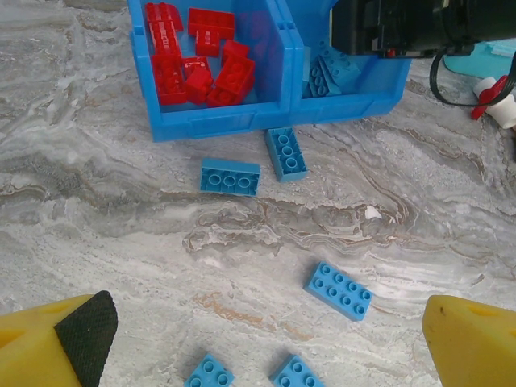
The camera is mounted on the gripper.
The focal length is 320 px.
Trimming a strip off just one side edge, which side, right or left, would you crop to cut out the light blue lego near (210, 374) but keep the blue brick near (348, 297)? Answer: left
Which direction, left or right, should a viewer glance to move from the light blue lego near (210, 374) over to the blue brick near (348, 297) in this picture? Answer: right
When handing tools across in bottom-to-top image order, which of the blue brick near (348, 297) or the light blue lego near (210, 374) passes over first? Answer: the light blue lego
